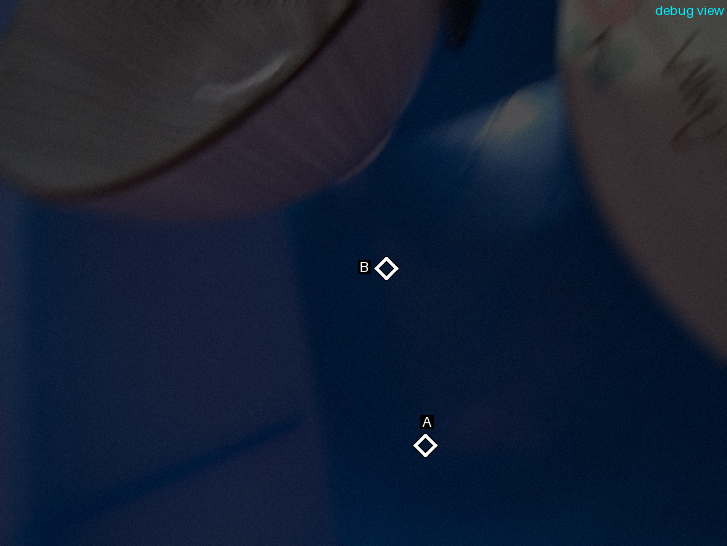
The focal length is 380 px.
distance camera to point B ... 6 inches
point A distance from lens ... 6 inches
